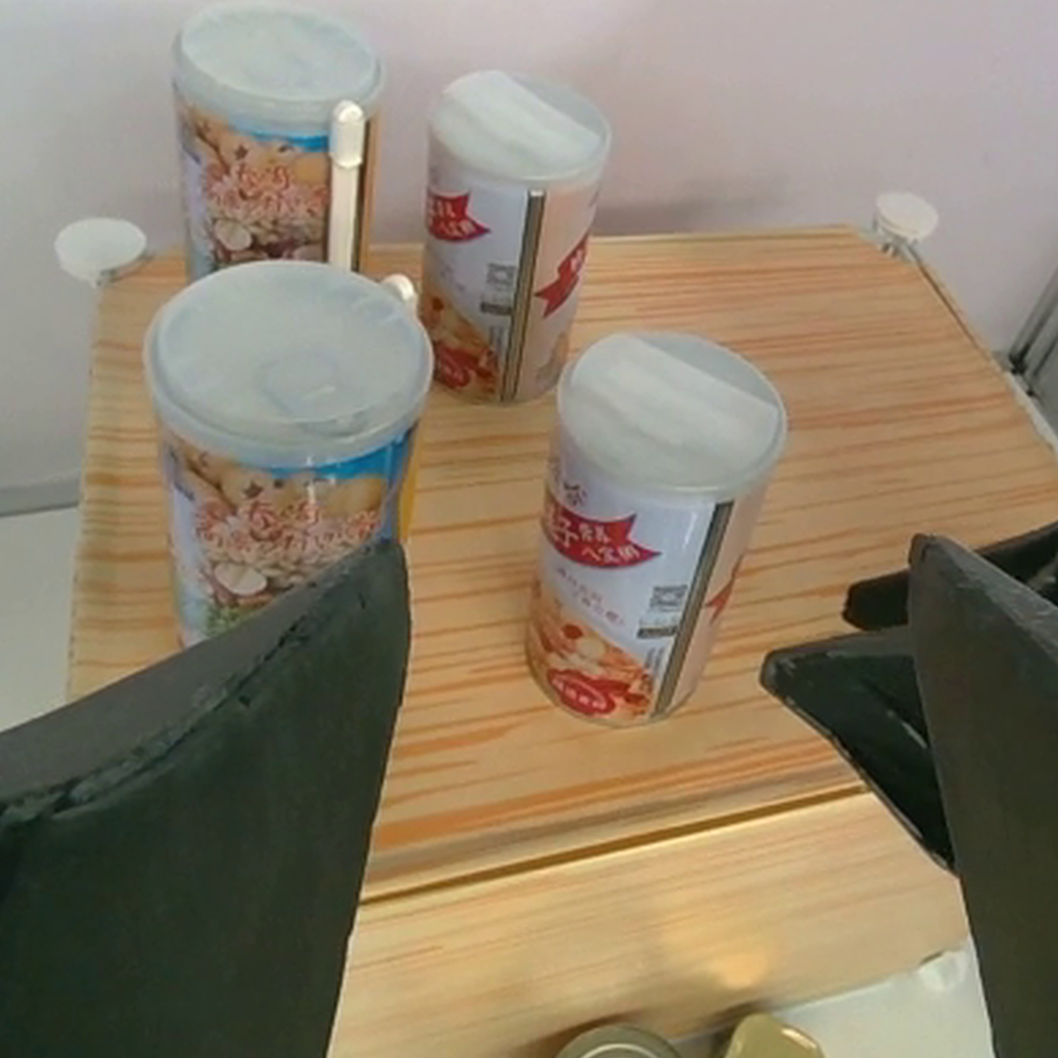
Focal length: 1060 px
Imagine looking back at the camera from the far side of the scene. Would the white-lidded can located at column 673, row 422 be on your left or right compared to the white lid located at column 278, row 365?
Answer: Left
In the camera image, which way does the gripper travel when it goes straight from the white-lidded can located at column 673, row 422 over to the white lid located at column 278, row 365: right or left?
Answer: Left
